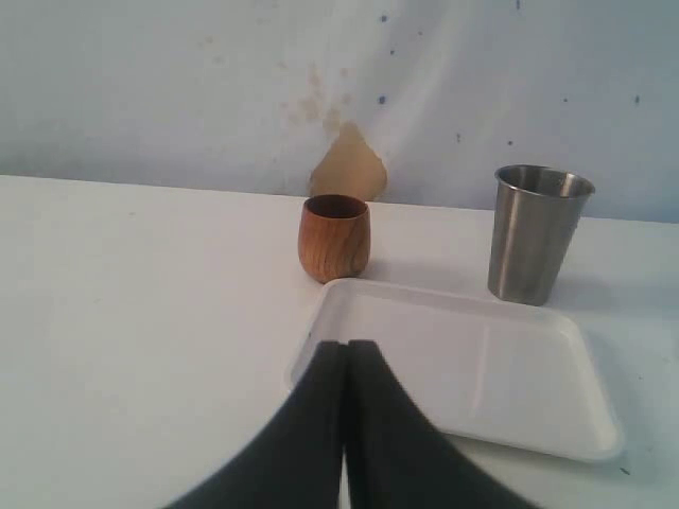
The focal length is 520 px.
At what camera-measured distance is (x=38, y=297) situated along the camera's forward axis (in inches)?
19.09

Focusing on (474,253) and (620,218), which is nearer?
(474,253)

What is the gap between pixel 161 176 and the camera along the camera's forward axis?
80.8cm

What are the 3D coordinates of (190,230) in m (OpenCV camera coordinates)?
(-0.177, -0.001, 0.630)

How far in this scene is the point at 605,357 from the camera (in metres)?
0.438

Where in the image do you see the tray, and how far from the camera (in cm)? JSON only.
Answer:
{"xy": [467, 371], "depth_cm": 41.0}

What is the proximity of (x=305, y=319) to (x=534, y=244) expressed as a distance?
214 mm

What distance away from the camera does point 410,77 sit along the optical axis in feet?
2.255

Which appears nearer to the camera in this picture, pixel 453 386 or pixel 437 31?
pixel 453 386

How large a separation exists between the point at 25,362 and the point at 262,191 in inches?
17.54

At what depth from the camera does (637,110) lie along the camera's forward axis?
673 mm

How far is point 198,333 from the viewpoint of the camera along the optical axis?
44.8 centimetres

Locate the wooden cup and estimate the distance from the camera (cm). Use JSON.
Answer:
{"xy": [334, 237], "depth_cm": 48.8}

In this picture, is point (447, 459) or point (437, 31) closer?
point (447, 459)

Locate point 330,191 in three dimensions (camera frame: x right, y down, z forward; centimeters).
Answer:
(-1.1, -6.0, 78.7)

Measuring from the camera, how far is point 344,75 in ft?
2.282

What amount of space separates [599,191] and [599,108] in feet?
0.396

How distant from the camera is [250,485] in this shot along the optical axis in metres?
0.064

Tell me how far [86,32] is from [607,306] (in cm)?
71.4
